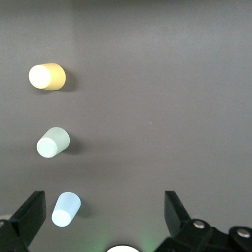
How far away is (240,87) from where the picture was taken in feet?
1.862

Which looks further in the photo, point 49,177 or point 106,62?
point 49,177

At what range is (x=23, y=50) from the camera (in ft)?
1.796

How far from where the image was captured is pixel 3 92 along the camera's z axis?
574 millimetres

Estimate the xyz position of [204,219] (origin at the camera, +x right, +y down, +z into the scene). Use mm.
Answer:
(252, 301, 664)

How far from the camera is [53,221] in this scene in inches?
22.60

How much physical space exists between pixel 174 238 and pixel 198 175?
1.908 ft

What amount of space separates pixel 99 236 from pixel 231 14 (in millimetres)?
768

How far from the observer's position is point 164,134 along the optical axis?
60.0cm

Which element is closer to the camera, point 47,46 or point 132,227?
point 47,46

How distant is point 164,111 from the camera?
584 millimetres

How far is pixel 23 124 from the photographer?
23.47 inches

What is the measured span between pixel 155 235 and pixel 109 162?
0.995 ft

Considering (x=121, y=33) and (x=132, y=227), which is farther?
(x=132, y=227)

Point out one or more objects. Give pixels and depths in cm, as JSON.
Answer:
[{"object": "blue cup", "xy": [66, 209], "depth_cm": 57.7}]

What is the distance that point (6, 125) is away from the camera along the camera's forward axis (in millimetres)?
598

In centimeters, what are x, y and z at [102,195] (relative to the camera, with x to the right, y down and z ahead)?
(-7.7, 22.2, 64.9)

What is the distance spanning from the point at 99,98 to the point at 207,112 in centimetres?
30.6
